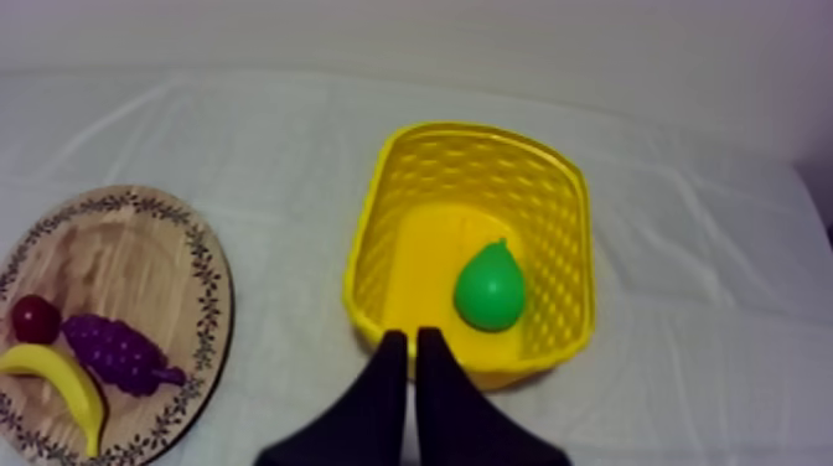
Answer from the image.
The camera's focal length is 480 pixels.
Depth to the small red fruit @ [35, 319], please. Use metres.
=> approx. 0.328 metres
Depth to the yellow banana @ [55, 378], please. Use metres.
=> approx. 0.307 metres
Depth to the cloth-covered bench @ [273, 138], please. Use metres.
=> approx. 0.511 metres
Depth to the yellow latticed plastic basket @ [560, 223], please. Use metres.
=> approx. 0.418 metres
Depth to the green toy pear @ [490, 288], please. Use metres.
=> approx. 0.395 metres
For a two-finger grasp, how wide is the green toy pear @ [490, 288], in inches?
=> approx. 2.6 inches
